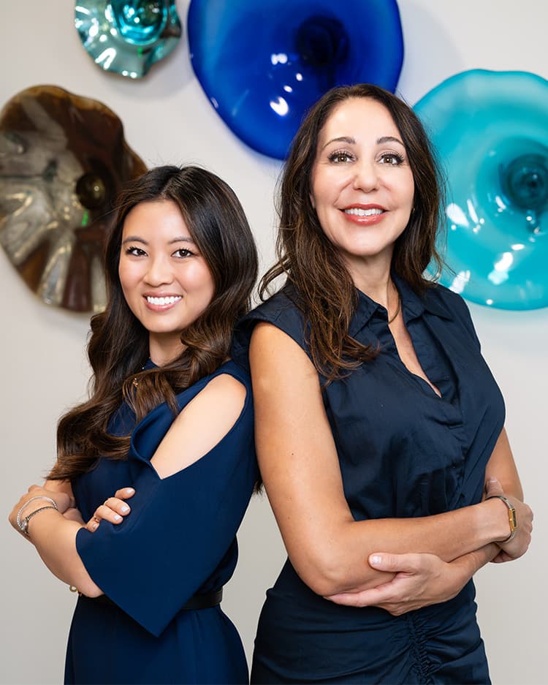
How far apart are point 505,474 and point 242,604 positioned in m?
1.56

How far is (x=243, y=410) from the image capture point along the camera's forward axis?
1.71 metres

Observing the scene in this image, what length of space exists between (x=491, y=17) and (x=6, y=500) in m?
2.50

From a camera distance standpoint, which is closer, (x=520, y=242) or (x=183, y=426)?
(x=183, y=426)

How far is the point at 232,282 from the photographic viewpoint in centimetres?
191

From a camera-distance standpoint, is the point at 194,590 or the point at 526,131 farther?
the point at 526,131

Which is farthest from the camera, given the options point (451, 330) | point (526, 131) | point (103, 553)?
point (526, 131)

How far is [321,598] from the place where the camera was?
173 cm

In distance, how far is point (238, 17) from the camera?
3.06 m

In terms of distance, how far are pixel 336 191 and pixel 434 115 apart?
48.8 inches

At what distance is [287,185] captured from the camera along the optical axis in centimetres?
186

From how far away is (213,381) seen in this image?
1.77 metres

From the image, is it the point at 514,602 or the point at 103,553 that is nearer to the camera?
the point at 103,553

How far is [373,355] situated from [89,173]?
6.11ft

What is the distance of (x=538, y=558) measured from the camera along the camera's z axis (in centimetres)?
296

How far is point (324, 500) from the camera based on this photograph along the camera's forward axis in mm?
1602

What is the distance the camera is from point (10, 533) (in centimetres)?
348

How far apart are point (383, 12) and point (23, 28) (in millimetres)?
1382

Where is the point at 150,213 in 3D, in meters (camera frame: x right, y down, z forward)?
(-0.26, -0.28, 1.90)

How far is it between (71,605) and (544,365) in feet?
6.48

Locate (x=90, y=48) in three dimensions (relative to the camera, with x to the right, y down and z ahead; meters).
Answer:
(-0.67, -1.07, 3.24)

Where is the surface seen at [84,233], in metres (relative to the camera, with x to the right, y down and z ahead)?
(-0.70, -0.40, 3.29)

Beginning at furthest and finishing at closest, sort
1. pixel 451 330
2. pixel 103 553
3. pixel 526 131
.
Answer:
pixel 526 131 > pixel 451 330 > pixel 103 553
